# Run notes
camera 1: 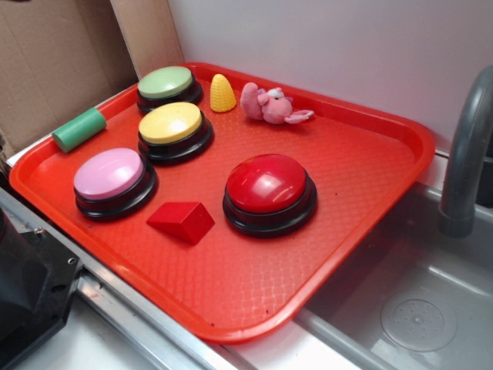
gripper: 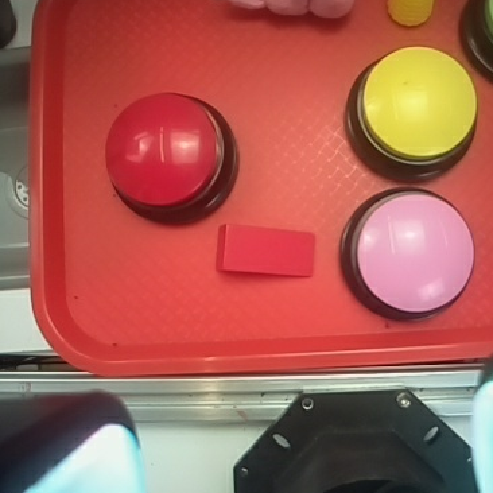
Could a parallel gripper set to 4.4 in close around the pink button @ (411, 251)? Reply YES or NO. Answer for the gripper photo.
YES
